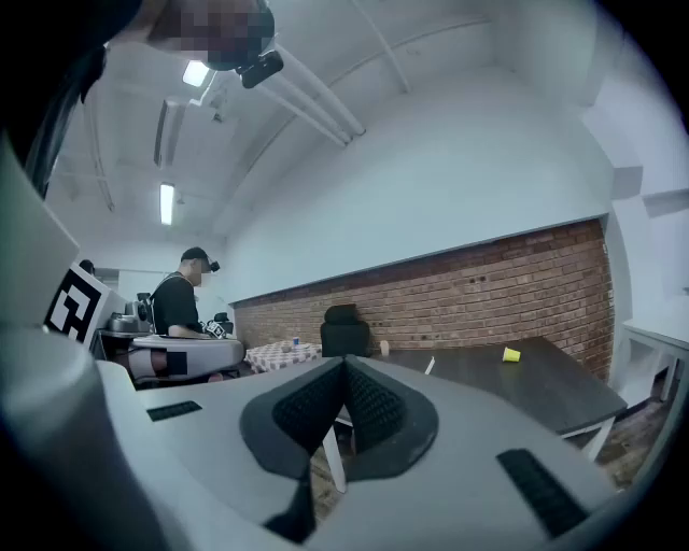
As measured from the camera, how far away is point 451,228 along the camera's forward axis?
0.868 meters

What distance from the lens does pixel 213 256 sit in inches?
130.13

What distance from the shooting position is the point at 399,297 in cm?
117.6

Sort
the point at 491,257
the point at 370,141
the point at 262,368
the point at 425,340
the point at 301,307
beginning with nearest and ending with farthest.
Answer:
1. the point at 491,257
2. the point at 425,340
3. the point at 370,141
4. the point at 262,368
5. the point at 301,307

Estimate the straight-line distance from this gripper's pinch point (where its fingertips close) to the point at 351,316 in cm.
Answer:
119.8

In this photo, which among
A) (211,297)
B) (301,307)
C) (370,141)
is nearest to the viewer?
(370,141)

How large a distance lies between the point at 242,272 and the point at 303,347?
1.973m

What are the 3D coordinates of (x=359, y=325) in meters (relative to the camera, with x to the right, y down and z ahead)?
(0.111, 0.396, 1.248)

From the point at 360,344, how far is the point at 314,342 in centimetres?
68.8

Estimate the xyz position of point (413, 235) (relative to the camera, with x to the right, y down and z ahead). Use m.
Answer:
(0.455, -0.266, 1.009)

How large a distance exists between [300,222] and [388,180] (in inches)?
39.86

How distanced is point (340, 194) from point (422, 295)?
43.60 inches

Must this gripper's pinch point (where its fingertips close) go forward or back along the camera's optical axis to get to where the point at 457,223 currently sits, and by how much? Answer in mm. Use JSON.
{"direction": "forward", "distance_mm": 742}

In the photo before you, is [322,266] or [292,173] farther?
[292,173]

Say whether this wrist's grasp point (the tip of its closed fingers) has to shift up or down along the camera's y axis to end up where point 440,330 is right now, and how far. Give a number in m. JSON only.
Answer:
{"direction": "down", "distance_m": 0.325}

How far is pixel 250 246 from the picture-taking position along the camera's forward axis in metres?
2.519

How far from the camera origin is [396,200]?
1.087 meters

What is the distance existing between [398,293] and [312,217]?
3.647ft

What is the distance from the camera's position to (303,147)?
166.6 centimetres

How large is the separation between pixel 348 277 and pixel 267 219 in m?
1.627

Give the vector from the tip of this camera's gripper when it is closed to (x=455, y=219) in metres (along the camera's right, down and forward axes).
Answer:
(0.683, -0.398, 0.745)

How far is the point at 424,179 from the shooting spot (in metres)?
0.965

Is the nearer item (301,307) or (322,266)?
(322,266)

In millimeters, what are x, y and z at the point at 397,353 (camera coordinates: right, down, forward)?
(377, 558, 1067)

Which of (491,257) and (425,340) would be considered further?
(425,340)

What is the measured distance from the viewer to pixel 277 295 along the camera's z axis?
84.33 inches

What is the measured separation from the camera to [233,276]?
3023 millimetres
